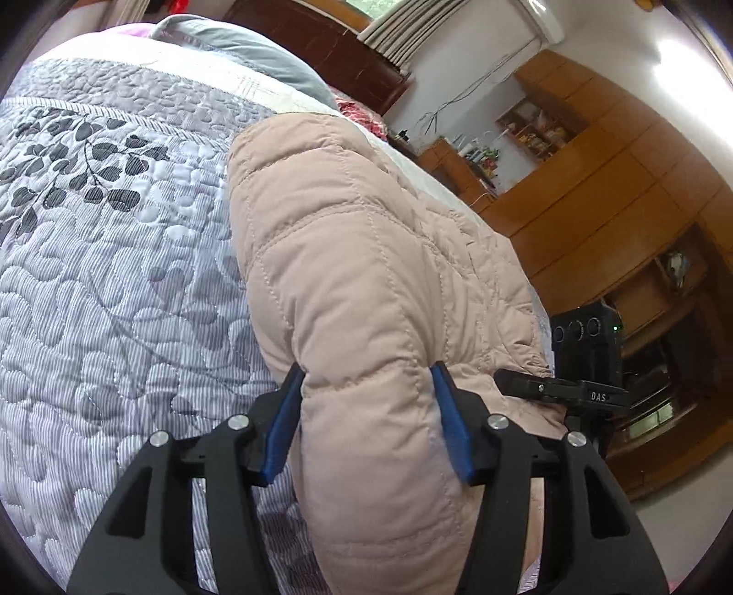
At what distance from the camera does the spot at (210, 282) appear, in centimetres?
13.9 centimetres

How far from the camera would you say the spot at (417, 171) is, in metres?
0.575 metres

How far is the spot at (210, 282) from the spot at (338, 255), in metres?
0.085 metres

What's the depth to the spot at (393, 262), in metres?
0.107 metres

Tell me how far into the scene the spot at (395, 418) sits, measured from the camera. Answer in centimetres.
8.6 centimetres

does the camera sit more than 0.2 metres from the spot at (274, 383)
no

